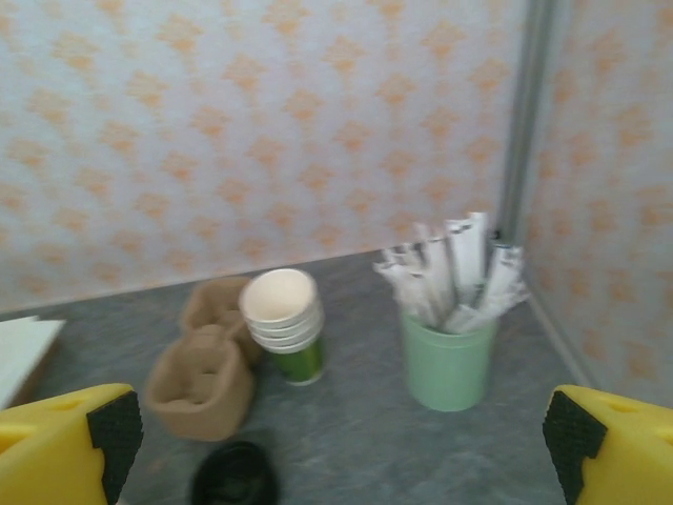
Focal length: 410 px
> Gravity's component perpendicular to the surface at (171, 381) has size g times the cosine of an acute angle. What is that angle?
Approx. 68 degrees
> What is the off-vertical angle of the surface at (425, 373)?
Approx. 1 degree
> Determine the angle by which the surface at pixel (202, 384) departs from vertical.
Approx. 85 degrees
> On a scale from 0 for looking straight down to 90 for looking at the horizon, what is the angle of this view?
Approx. 49 degrees
